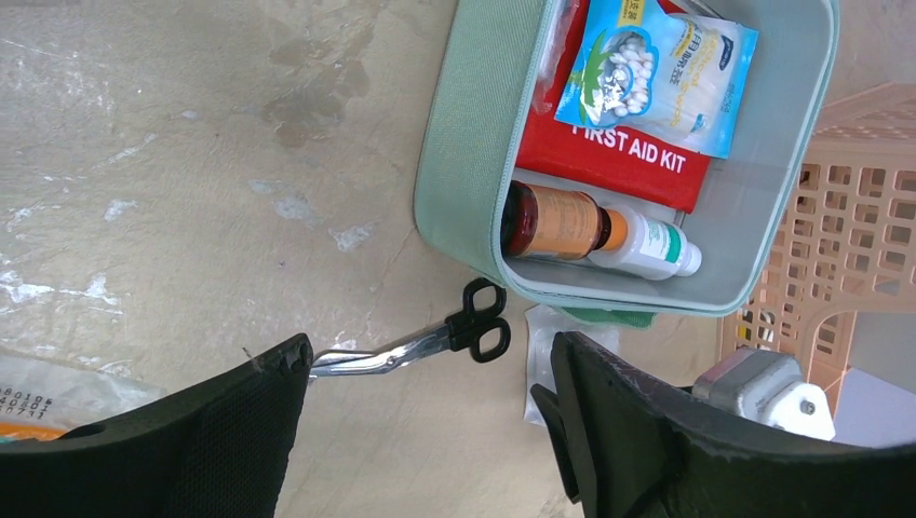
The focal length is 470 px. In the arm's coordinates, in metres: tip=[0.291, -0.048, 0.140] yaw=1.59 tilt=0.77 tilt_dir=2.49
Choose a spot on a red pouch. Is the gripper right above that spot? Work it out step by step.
Red pouch: at (615, 159)
Spot straight below the gripper: (329, 256)
Error right in the image ≈ 0.192 m
Error up in the image ≈ 0.051 m
Image right, in the arm's axes = (cos(yaw), sin(yaw)) = (cos(1.59), sin(1.59)) = (-0.019, 1.000)
Image up, in the arm's axes = (-sin(yaw), cos(yaw)) = (-1.000, -0.019)
Move = error right × image right + error up × image up = 0.192 × (-0.019, 1.000) + 0.051 × (-1.000, -0.019) = (-0.055, 0.191) m
New position = tip + move = (0.291, -0.048) + (-0.055, 0.191) = (0.236, 0.143) m
Length of the move = √((-0.055)² + 0.191²) = 0.199 m
Lined up (within 0.02 m)? 0.199 ≥ 0.02, so no
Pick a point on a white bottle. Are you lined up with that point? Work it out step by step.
White bottle: at (657, 254)
Spot straight below the gripper: (329, 256)
Error right in the image ≈ 0.212 m
Error up in the image ≈ -0.013 m
Image right, in the arm's axes = (cos(yaw), sin(yaw)) = (cos(1.59), sin(1.59)) = (-0.019, 1.000)
Image up, in the arm's axes = (-sin(yaw), cos(yaw)) = (-1.000, -0.019)
Move = error right × image right + error up × image up = 0.212 × (-0.019, 1.000) + (-0.013) × (-1.000, -0.019) = (0.009, 0.212) m
New position = tip + move = (0.291, -0.048) + (0.009, 0.212) = (0.300, 0.164) m
Length of the move = √(0.009² + 0.212²) = 0.212 m
Lined up (within 0.02 m)? 0.212 ≥ 0.02, so no
